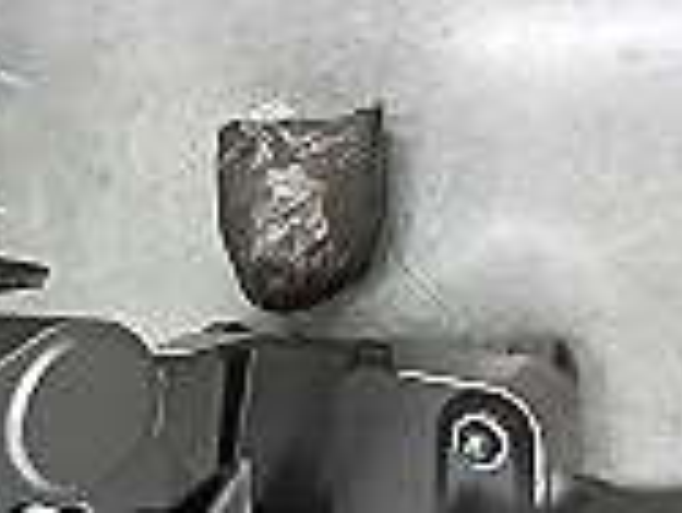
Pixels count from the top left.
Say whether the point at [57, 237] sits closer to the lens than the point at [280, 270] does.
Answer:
No
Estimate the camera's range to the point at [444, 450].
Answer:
It's 51 centimeters away.
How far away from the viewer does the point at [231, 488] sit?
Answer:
About 12 centimeters.
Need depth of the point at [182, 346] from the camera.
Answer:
Its depth is about 79 centimeters.
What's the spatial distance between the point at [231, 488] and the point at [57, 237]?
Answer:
About 154 centimeters apart.
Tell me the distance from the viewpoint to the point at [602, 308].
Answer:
Depth: 69 centimeters.
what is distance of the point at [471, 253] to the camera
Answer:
About 78 centimeters from the camera.
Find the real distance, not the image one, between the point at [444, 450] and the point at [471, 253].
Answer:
~35 centimeters
